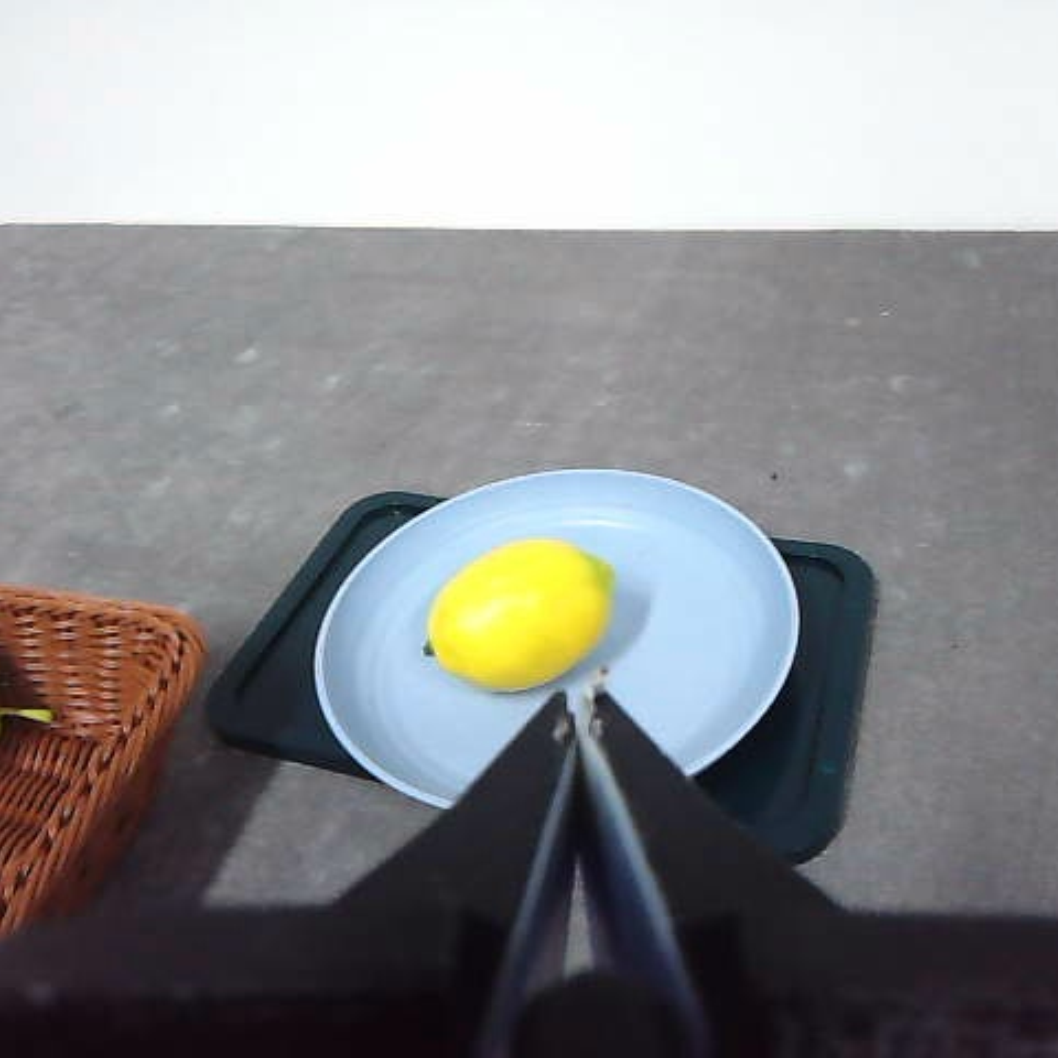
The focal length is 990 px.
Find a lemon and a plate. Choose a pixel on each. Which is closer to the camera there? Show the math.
Lemon: at (514, 611), depth ≈ 38.0 cm
Plate: at (706, 607), depth ≈ 43.1 cm
Depths: 38.0 < 43.1
Closer to the camera: lemon
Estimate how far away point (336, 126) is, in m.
0.790
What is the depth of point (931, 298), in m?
0.636
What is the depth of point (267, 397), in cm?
64.3
